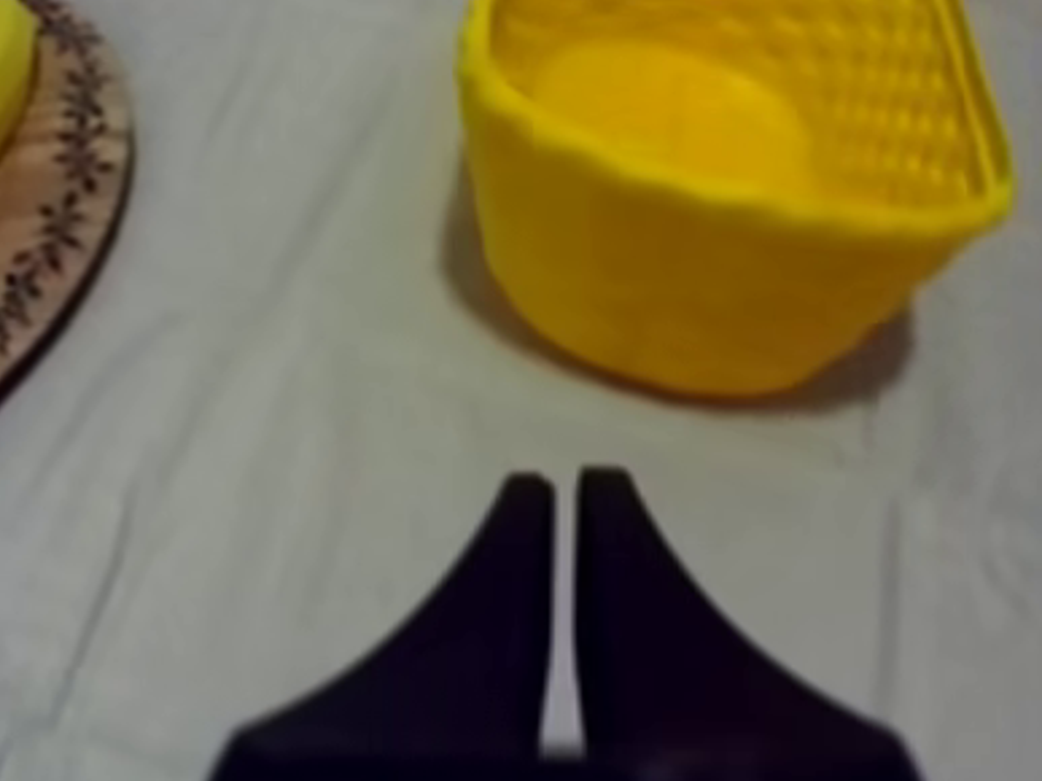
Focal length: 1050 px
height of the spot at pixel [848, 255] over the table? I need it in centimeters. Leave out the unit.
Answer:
9.4
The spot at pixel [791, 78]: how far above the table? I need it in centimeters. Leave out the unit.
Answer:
1.6
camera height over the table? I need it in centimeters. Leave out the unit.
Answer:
29.4
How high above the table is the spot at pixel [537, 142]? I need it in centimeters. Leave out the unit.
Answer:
10.4
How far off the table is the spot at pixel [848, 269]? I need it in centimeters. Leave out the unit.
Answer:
8.7
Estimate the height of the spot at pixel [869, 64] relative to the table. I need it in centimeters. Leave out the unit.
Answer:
4.9
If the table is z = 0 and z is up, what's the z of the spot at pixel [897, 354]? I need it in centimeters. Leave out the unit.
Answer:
0.0
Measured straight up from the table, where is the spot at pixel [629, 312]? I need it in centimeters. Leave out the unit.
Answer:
4.3
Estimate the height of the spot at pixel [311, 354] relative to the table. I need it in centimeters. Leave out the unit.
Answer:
0.0
